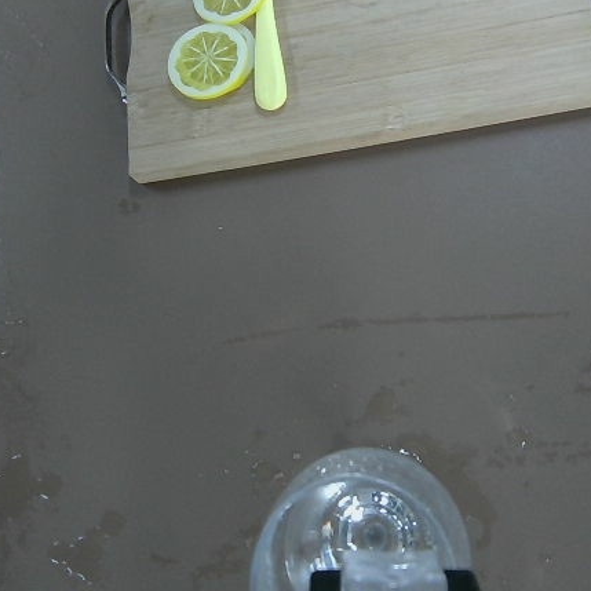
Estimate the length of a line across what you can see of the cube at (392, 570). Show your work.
True size ≈ 2.4 cm
Edges: (340, 570), (442, 570)
Size in pixels = 442 - 340 = 102 px
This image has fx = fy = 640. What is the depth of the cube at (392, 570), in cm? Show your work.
Distance = focal length · true size / size in pixels = 640 · 2.4 / 102 = 15.1 cm
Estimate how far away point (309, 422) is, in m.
0.39
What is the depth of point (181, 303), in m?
0.43
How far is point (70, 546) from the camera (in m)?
0.39
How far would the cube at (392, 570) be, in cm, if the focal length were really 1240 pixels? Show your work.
Distance = focal length · true size / size in pixels = 1240 · 2.4 / 102 = 29.2 cm
